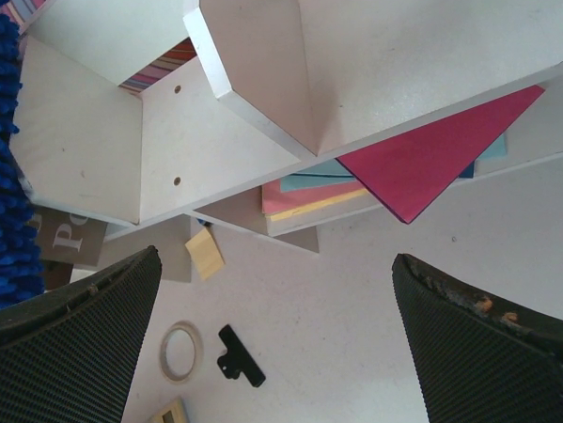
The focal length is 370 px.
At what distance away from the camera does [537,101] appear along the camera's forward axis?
0.296m

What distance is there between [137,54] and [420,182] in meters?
0.271

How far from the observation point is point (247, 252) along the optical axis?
1.893ft

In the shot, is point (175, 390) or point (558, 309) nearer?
point (558, 309)

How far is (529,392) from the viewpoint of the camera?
0.228 ft

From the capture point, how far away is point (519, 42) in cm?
19.5

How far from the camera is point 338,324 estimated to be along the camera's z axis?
0.469 m

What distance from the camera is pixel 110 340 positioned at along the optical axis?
0.106 m

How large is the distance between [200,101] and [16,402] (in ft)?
0.958

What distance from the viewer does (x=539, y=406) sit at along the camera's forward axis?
0.067 metres

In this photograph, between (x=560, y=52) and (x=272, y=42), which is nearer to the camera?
(x=560, y=52)

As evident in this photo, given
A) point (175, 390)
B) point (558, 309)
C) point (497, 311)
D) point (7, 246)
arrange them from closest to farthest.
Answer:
point (497, 311) → point (7, 246) → point (558, 309) → point (175, 390)

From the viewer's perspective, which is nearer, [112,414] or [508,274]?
[112,414]

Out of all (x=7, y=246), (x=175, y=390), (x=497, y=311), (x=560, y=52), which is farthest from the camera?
(x=175, y=390)

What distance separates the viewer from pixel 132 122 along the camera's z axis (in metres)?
0.360

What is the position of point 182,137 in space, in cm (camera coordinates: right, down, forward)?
(-8.8, -6.5, 33.0)

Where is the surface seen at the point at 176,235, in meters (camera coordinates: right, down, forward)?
(-0.178, 0.041, 0.629)

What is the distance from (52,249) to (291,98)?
0.246 m

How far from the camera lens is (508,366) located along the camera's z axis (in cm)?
7.5

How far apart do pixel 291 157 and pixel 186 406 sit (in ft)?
1.586

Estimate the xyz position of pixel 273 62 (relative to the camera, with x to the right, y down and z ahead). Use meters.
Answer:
(-0.005, -0.089, 0.223)

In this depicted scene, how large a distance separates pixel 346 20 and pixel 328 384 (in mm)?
401

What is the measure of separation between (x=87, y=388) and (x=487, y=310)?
0.334ft
